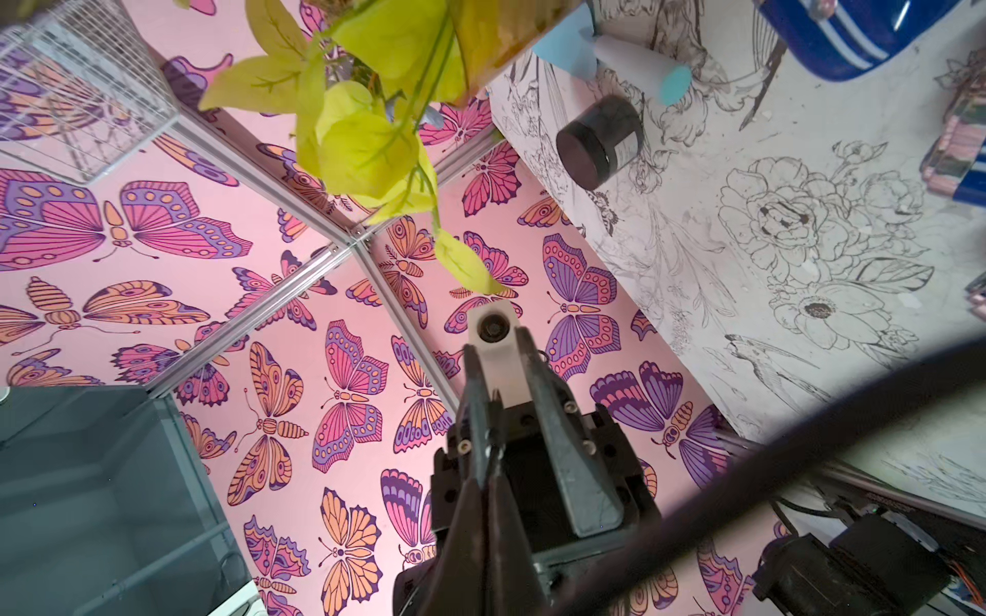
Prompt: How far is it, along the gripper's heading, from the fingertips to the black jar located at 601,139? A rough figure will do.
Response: It's 12 in.

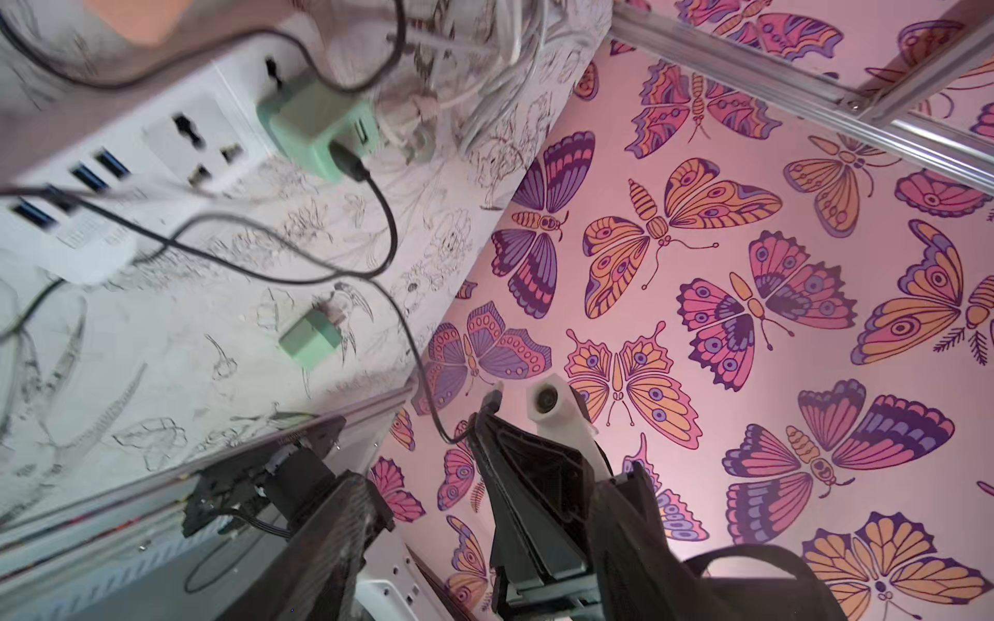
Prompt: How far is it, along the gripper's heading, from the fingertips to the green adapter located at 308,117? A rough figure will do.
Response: It's 5 in.

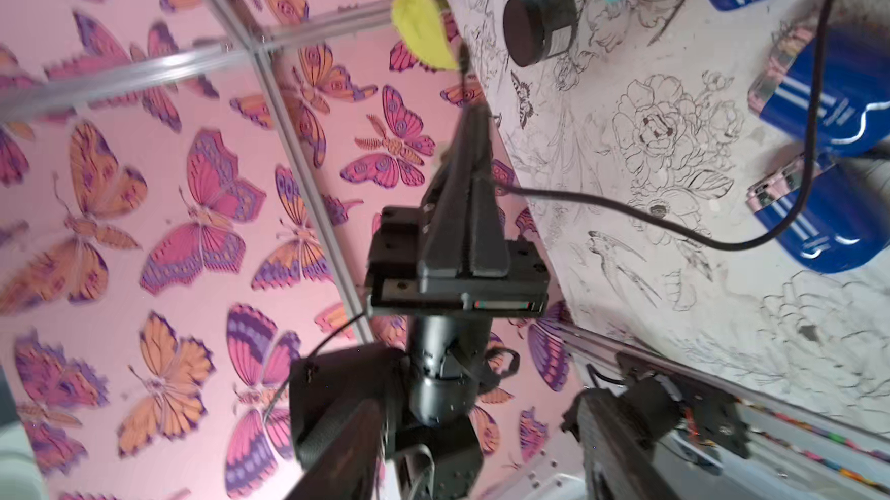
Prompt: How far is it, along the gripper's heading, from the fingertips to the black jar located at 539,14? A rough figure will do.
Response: It's 14 in.

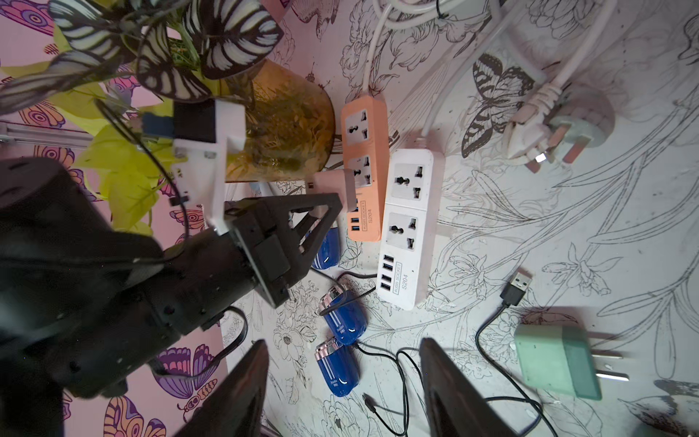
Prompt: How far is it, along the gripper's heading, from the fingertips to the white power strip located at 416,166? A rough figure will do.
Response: It's 7 in.

